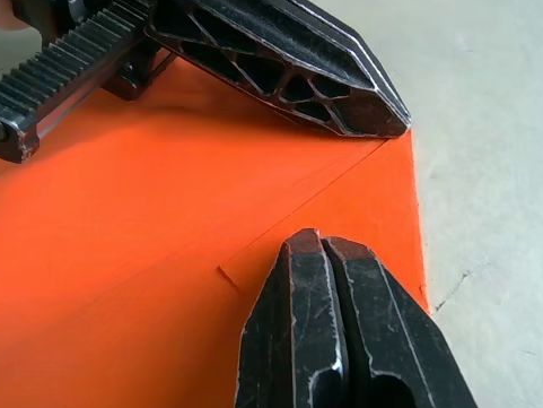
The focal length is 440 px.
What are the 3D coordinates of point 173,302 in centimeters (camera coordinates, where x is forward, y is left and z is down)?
(9.7, 2.1, 2.1)

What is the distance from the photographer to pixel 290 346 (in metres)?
0.061

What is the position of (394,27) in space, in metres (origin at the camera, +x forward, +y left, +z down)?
(0.175, -0.050, -0.072)

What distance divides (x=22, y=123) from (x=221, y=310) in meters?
0.056

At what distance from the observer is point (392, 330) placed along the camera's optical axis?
64 mm

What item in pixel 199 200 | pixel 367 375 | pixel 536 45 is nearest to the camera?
pixel 367 375

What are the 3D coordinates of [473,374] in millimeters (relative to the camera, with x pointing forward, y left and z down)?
(92, -43, 36)

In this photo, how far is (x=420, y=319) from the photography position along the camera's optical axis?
0.068 m

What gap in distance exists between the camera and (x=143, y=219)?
10.9 cm

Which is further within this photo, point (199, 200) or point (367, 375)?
point (199, 200)

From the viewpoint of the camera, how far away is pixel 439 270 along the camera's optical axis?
10.8 centimetres

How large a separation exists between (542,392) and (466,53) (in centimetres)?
12.4

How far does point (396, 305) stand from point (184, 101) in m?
0.096

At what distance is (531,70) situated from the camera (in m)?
0.156

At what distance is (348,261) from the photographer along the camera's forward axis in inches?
3.03

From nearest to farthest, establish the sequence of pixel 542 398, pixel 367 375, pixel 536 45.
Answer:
pixel 367 375
pixel 542 398
pixel 536 45

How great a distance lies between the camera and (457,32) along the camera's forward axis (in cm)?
17.3

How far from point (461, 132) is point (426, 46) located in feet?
0.160

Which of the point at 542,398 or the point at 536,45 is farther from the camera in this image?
the point at 536,45

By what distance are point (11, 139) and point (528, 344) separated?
4.70 inches

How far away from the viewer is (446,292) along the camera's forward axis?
10.4cm

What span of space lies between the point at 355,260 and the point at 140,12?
0.086m

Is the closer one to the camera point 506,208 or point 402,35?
point 506,208
